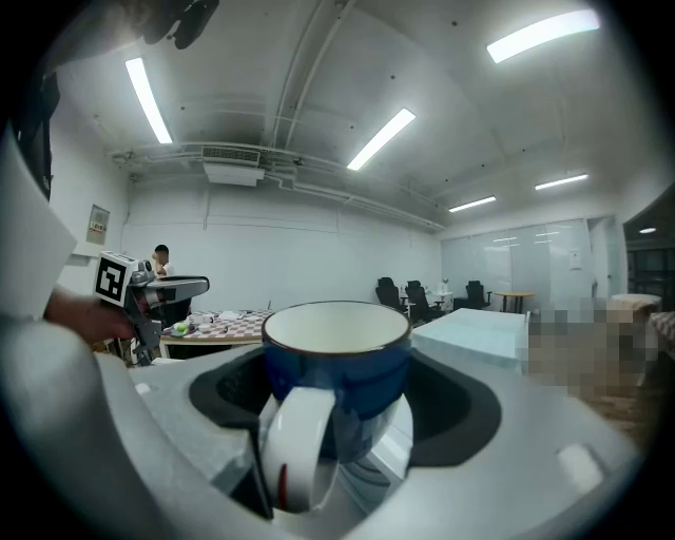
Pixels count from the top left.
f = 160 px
[request] How far from the camera would you say the surface at (288, 286) is, in metres? Roughly is fine.
[reply] 3.1 meters.
[request] Which is closer to the camera if you compare the surface at (234, 207) and the surface at (311, 207)?
[reply] The surface at (234, 207).
[request] Tell me: the surface at (258, 177) or the surface at (255, 238), which is nearer the camera?
[reply] The surface at (258, 177).
[request] How far does the surface at (408, 280) lie from the point of view of this shot, in metres? Roughly is fine.
[reply] 4.6 meters.
[request] Kindly provide the distance between the surface at (258, 177) and the surface at (255, 238). (in metres) Roughly is fine.
[reply] 1.1 meters.
[request] How far does the surface at (234, 250) lie from the point of view of this shot, in metres? Roughly is fine.
[reply] 2.7 meters.
